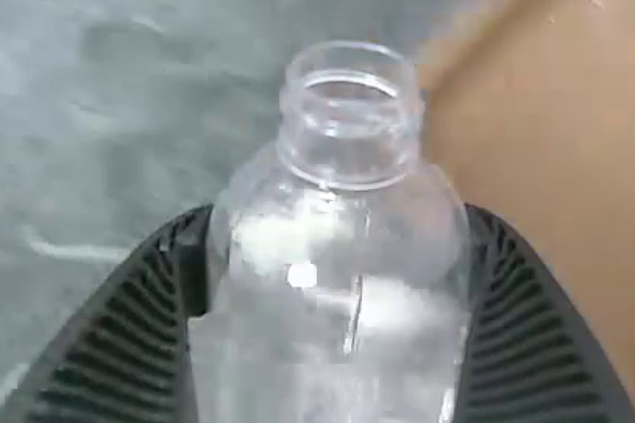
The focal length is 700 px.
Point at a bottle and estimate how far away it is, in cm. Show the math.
Pixel: (334, 325)
Edges: (209, 265), (468, 265)
Size in the image = 468 − 209 = 259 px
True size ≈ 4.6 cm
Distance from the camera = focal length × true size / size in the image = 700 × 4.6 / 259 = 12.4 cm
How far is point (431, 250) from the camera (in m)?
0.126
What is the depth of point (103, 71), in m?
0.248
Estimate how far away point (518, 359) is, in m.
0.095
